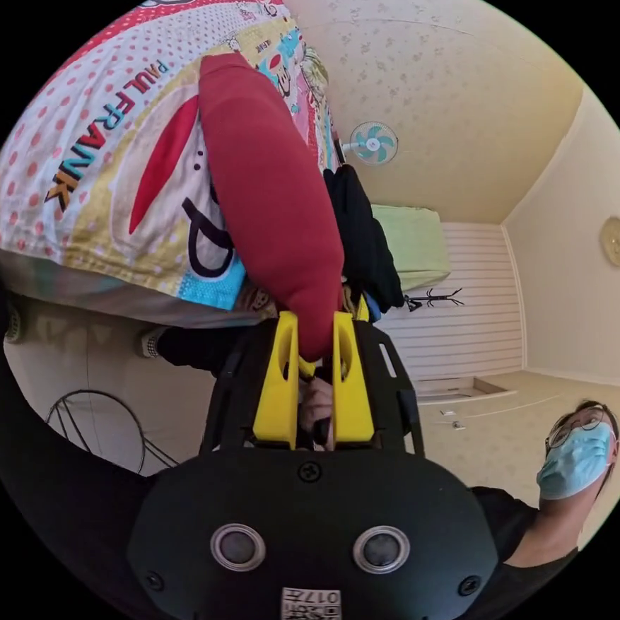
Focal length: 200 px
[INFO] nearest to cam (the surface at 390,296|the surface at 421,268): The surface at 390,296
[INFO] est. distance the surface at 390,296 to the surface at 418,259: 1.93m
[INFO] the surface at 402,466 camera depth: 0.04m
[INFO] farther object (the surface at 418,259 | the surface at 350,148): The surface at 418,259
